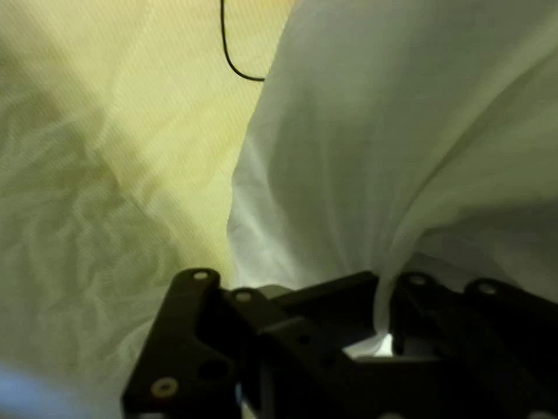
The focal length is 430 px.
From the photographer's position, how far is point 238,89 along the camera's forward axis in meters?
0.697

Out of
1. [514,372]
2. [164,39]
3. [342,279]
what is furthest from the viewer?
[164,39]

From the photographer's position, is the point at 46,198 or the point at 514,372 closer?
the point at 514,372

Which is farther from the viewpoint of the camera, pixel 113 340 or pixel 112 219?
pixel 113 340

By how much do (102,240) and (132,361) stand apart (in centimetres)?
41.1

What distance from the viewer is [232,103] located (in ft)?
2.338

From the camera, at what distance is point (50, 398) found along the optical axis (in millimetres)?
1214

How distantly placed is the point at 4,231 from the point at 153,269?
29.3 cm

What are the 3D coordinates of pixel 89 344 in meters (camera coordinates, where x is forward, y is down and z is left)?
(1.084, 0.338, 0.476)

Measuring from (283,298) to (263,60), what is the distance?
606 mm

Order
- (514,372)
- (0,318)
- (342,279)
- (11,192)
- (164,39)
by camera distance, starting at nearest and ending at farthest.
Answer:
1. (514,372)
2. (342,279)
3. (164,39)
4. (11,192)
5. (0,318)

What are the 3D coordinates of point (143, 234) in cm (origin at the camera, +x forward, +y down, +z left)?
(88.5, 5.2, 27.8)

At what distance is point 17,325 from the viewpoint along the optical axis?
103.0 cm

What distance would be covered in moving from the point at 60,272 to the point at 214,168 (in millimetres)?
440

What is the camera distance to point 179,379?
0.289ft

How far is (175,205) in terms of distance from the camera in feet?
2.759

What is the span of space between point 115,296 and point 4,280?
22.8 cm

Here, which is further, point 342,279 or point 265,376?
point 342,279

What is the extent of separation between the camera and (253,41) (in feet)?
2.133

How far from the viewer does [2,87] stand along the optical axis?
686 mm

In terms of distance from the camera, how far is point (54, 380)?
1.164 m

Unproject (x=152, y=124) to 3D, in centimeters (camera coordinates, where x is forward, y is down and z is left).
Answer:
(73.6, -14.5, 21.6)

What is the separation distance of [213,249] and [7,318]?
1.744 feet
